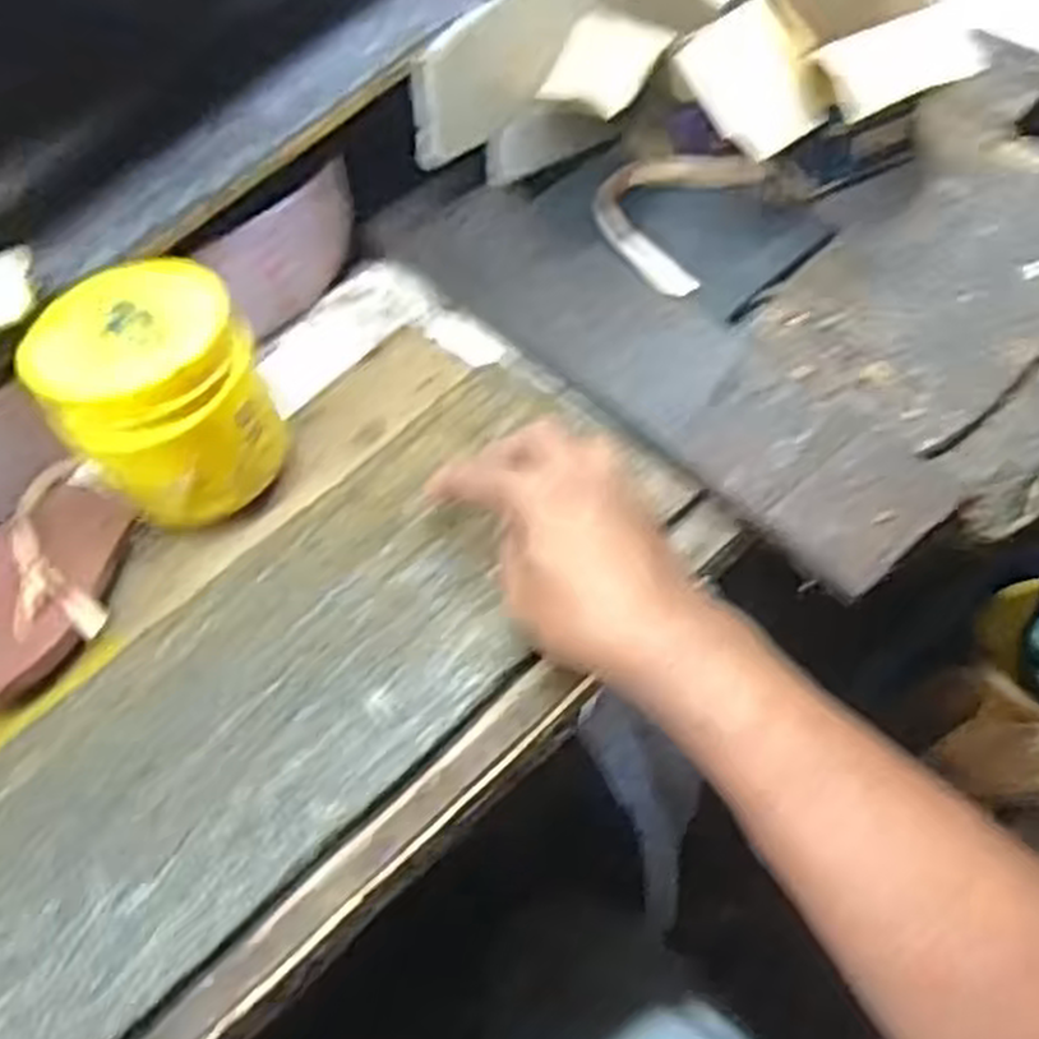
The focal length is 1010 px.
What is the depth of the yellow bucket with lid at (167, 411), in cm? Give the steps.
Edge pixels: (85, 278), (242, 512)
Actual size ≈ 14.1 cm
Size in the image = √((242 − 85)² + (512 − 278)²) = 282 px
Distance = focal length × actual size ÷ size in the image = 1010 × 14.1 ÷ 282 = 50.5 cm
